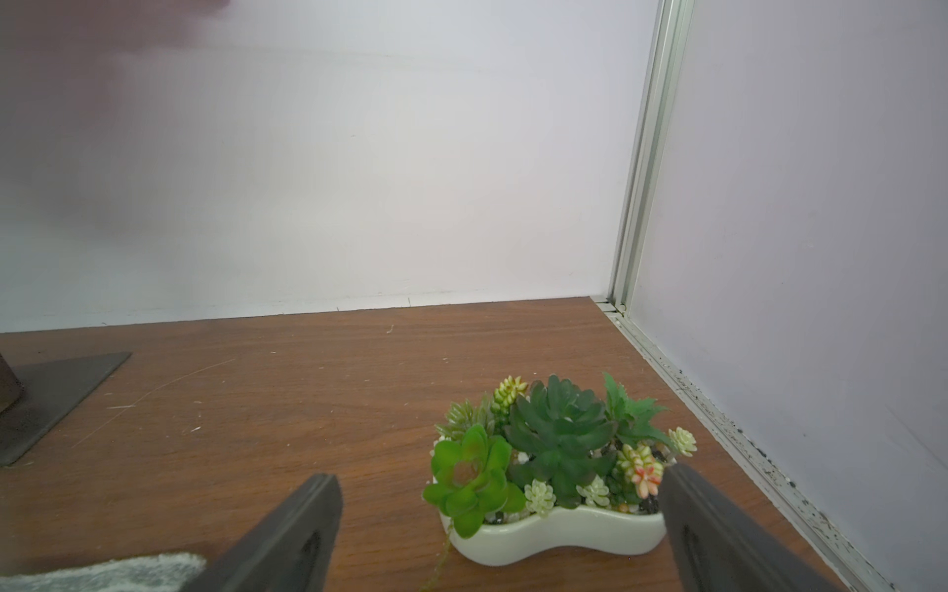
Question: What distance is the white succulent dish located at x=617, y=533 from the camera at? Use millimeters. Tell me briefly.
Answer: About 188 mm.

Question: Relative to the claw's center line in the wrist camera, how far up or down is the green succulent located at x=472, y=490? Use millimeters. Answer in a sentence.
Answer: Shift 77 mm down to line up.

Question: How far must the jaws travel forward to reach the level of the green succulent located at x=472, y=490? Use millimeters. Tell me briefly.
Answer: Still 53 mm.

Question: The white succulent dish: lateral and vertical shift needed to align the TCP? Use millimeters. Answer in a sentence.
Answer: Move the gripper 75 mm right and 108 mm down.

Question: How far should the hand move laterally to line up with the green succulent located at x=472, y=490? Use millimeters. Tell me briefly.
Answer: 6 mm left, approximately.

